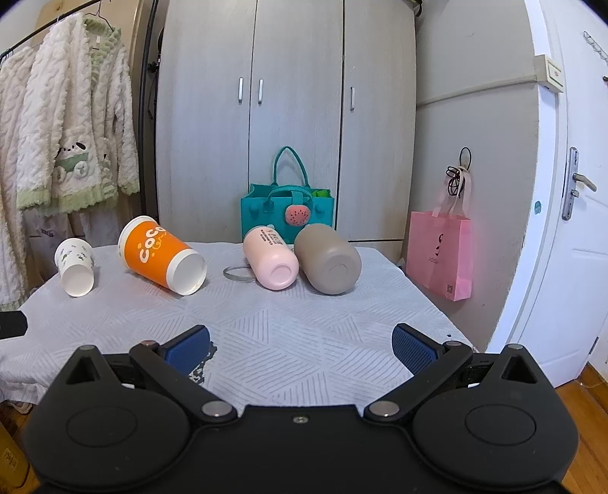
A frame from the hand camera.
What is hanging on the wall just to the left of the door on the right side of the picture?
A pink bag

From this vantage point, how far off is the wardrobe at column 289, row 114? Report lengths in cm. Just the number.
93.7

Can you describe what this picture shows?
A robot gripper faces a cloth-covered table with cups, bottles and a bag on it, in a room with a tall wardrobe, hanging clothes and a white door.

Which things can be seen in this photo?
Two paper cups, two bottle-like containers, a teal bag, a pink bag, fluffy clothes, a wardrobe, a door, a covered table and a gripper.

